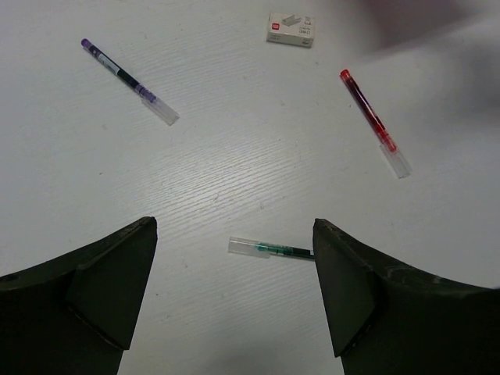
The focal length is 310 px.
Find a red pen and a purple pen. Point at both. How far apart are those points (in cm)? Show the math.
Red pen: at (391, 151), depth: about 35.1 cm
Purple pen: at (153, 103), depth: about 34.2 cm
Difference in the image plane: about 27.6 cm
Depth difference = 35.1 - 34.2 = 0.9 cm
Straight-line distance = sqrt(difference in the image plane^2 + depth difference^2) = sqrt(27.6^2 + 0.9^2) = 27.6 cm
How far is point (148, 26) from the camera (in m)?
0.362
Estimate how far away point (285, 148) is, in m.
0.343
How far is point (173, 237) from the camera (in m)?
0.314
